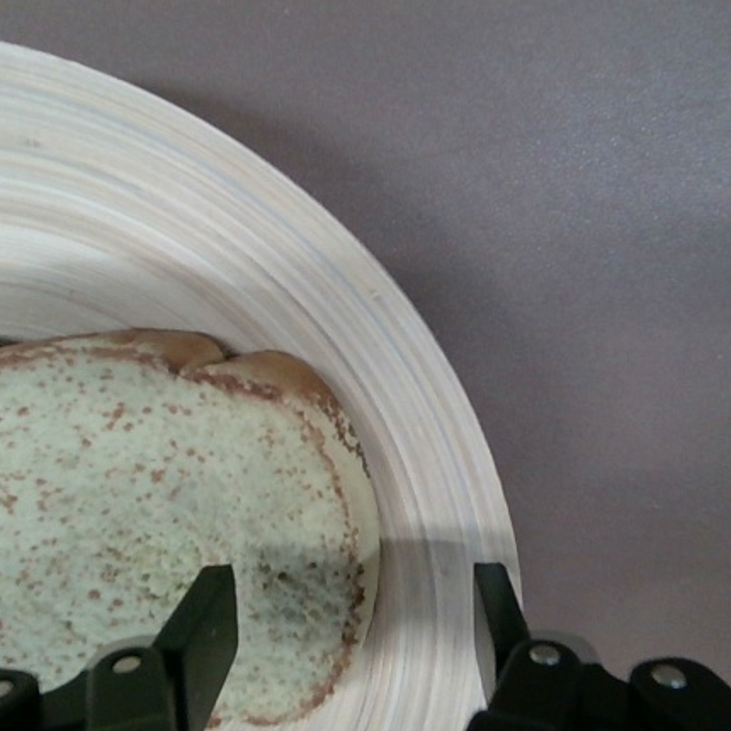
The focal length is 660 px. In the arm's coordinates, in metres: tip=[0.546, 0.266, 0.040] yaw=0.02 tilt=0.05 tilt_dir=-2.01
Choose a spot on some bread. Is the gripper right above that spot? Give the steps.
Bread: at (46, 488)
Where the gripper would land: (353, 592)
Offset right in the picture ≈ -0.076 m
Offset up in the picture ≈ 0.028 m
Picture right, in the arm's axes = (cos(yaw), sin(yaw)) = (cos(0.02), sin(0.02)) = (1.000, 0.020)
Picture up, in the arm's axes = (-sin(yaw), cos(yaw)) = (-0.020, 1.000)
Move = offset right · picture right + offset up · picture up = -0.076 · (1.000, 0.020) + 0.028 · (-0.020, 1.000) = (-0.077, 0.026) m
Target = tip + move = (0.546, 0.266) + (-0.077, 0.026) = (0.469, 0.292) m
Length of the move = √((-0.077)² + 0.026²) = 0.081 m
Lined up (within 0.02 m)? 0.081 ≥ 0.02, so no
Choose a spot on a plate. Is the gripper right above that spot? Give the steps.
Plate: at (36, 199)
Where the gripper would land: (353, 592)
Offset right in the picture ≈ -0.077 m
Offset up in the picture ≈ 0.099 m
Picture right, in the arm's axes = (cos(yaw), sin(yaw)) = (cos(0.02), sin(0.02)) = (1.000, 0.020)
Picture up, in the arm's axes = (-sin(yaw), cos(yaw)) = (-0.020, 1.000)
Move = offset right · picture right + offset up · picture up = -0.077 · (1.000, 0.020) + 0.099 · (-0.020, 1.000) = (-0.079, 0.097) m
Target = tip + move = (0.546, 0.266) + (-0.079, 0.097) = (0.467, 0.363) m
Length of the move = √((-0.079)² + 0.097²) = 0.125 m
Lined up (within 0.02 m)? 0.125 ≥ 0.02, so no
